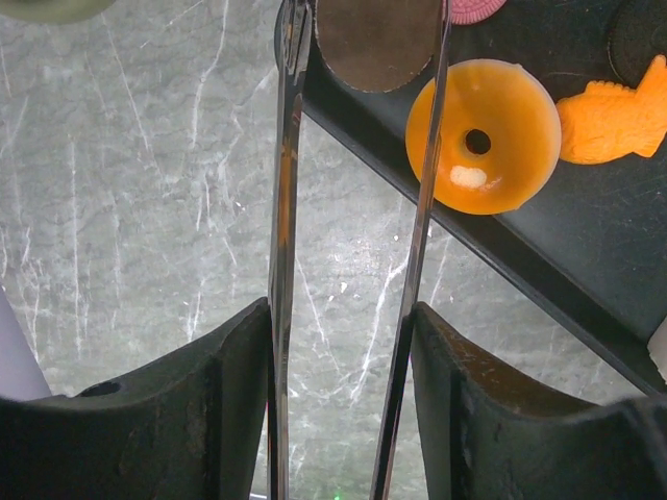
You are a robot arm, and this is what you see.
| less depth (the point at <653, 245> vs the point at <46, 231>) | point at <653, 245> |
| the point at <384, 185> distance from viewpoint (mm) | 252 |
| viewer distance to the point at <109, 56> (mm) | 276 |
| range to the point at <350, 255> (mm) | 276 |
